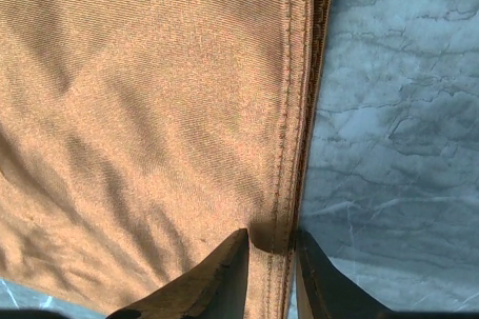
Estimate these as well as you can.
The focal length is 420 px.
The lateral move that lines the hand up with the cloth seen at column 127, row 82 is 4.5 centimetres to the left.
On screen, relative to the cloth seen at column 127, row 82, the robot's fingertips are lower.
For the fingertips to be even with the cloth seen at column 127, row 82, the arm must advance 2.8 centimetres.
